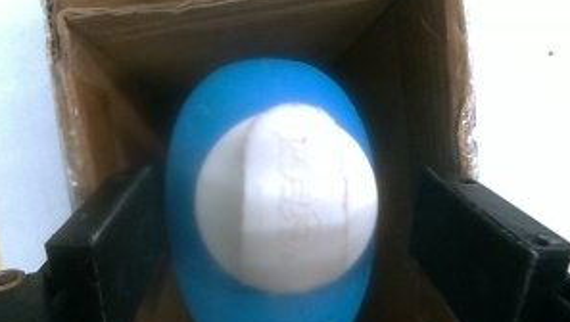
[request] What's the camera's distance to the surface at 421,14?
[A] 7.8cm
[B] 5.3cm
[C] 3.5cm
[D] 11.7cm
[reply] [D]
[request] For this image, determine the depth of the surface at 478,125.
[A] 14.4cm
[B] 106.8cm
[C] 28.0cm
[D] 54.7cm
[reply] [C]
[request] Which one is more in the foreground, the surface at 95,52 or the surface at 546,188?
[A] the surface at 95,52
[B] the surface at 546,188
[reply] [A]
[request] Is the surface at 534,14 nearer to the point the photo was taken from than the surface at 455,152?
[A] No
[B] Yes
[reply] [A]
